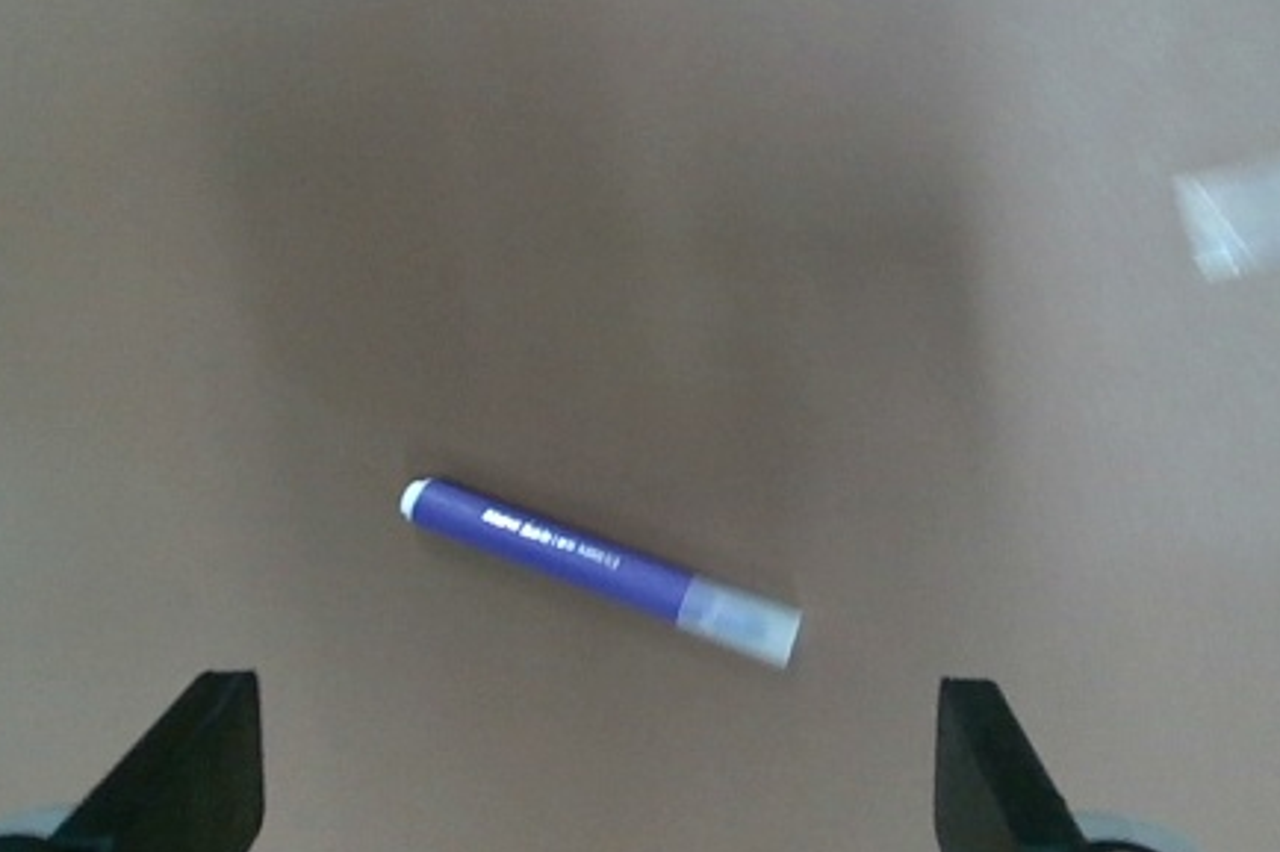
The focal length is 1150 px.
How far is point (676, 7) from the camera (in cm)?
33.5
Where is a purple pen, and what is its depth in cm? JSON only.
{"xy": [715, 611], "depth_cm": 34.3}
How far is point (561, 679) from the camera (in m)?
0.374
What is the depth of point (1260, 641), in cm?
31.9
